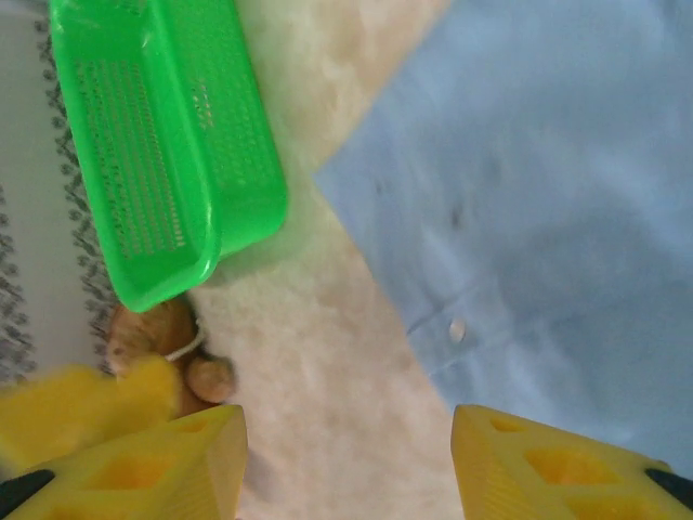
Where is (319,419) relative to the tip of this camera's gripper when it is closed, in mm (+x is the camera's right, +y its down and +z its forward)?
(-26, 112, 311)

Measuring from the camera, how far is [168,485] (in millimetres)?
60

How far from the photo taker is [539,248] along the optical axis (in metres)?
0.23

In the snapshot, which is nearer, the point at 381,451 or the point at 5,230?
the point at 381,451

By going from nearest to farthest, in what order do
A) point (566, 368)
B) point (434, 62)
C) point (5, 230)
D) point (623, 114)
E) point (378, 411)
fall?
point (623, 114) → point (566, 368) → point (434, 62) → point (378, 411) → point (5, 230)

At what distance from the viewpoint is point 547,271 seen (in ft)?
0.76

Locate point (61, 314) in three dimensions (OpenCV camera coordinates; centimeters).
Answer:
(-36.2, 6.3, 53.4)

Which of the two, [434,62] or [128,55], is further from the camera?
[128,55]

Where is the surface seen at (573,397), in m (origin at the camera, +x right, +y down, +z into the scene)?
(0.122, 0.071, 0.228)

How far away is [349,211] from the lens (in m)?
0.33

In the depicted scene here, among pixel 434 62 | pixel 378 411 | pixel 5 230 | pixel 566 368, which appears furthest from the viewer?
pixel 5 230

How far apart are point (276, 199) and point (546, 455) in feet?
1.06

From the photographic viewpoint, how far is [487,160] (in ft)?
0.81

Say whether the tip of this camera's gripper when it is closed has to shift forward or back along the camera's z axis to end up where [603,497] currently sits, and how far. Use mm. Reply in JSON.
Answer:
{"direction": "back", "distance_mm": 36}

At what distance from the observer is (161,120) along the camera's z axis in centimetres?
52.4

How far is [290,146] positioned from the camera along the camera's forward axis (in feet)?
1.22

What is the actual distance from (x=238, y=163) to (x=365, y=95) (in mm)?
111

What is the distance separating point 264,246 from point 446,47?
9.74 inches

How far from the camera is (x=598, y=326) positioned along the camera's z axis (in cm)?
21.8

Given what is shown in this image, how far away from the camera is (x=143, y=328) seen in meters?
0.51

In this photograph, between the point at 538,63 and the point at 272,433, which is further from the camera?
the point at 272,433

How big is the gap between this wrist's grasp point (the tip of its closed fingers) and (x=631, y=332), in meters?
0.18

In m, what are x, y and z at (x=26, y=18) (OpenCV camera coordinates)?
(-0.397, -0.304, 0.523)

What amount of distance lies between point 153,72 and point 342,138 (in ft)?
1.11

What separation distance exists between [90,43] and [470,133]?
475 millimetres

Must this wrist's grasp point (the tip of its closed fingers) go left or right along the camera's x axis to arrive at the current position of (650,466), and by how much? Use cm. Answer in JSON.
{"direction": "right", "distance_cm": 4.6}
